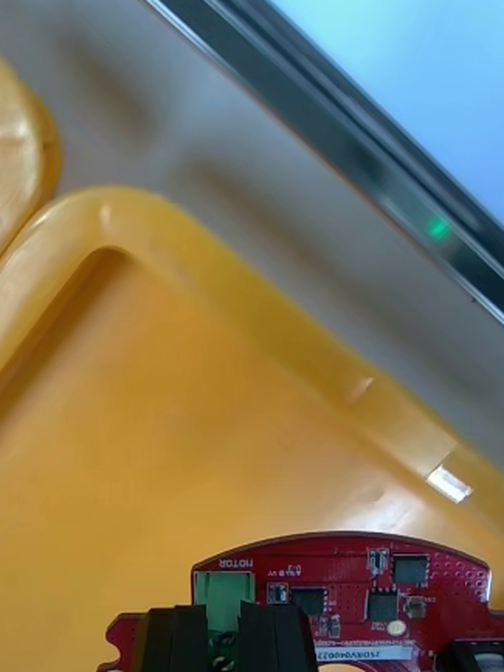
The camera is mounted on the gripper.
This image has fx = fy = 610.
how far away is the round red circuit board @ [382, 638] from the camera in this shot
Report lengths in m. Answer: About 0.123m.
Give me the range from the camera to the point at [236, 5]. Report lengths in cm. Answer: Approximately 18.7cm.
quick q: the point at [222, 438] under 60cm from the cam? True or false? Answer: True.
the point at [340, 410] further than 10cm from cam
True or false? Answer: True.
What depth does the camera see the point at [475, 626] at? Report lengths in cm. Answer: Roughly 12.3cm from the viewpoint.
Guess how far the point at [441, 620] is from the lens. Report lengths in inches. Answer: Its depth is about 4.8in.
